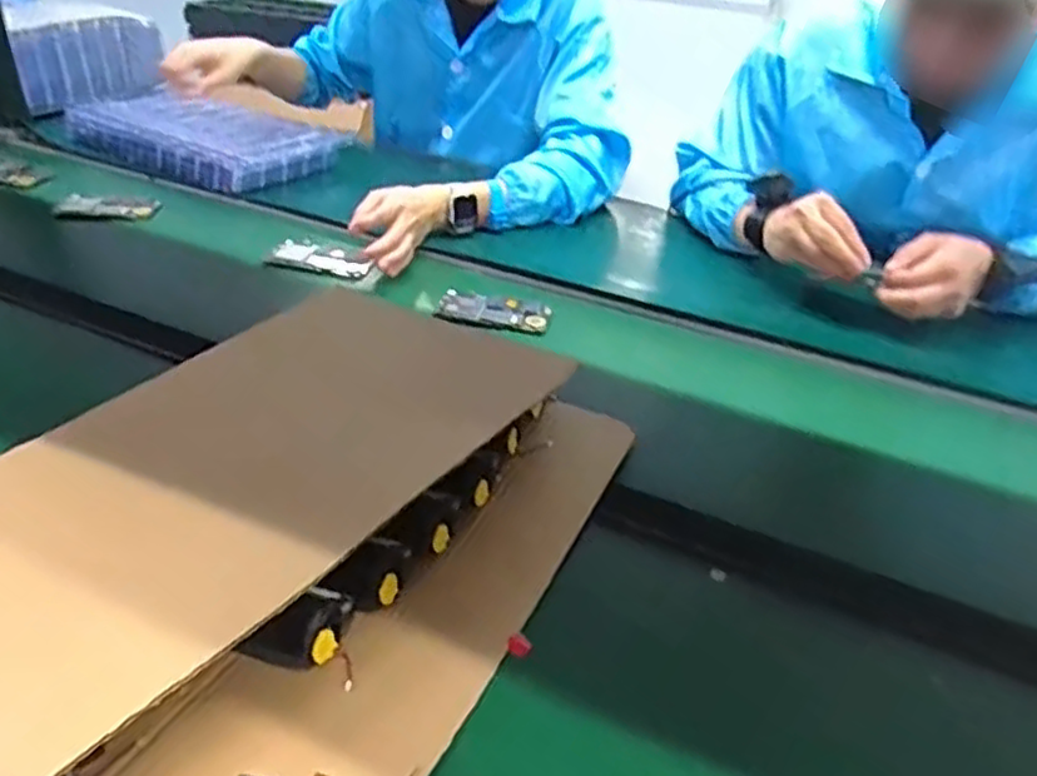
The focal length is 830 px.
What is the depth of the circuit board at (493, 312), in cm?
91.3
